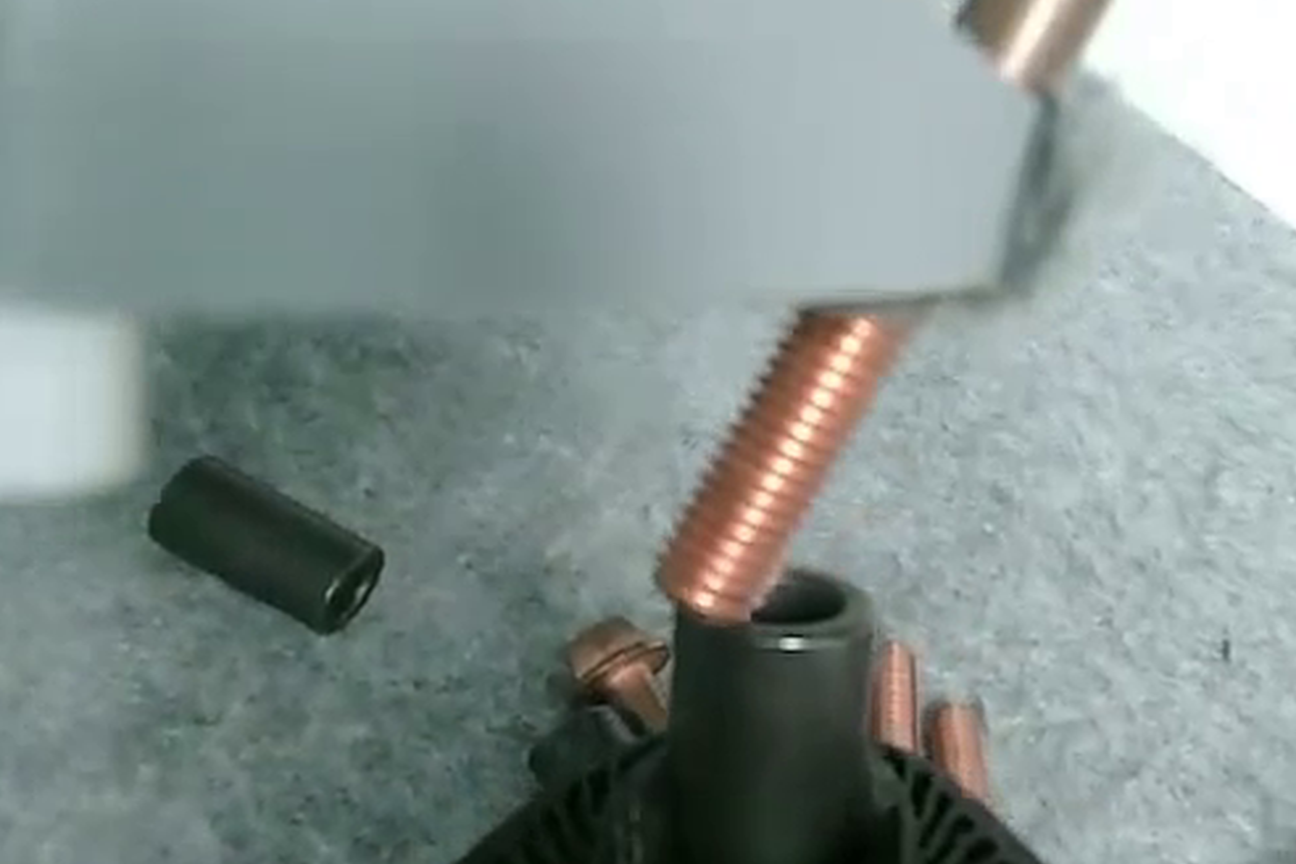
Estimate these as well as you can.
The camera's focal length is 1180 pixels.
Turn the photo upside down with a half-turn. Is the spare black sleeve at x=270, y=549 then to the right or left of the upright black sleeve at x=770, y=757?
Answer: right
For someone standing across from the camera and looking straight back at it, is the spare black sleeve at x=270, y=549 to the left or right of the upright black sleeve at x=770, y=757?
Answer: right
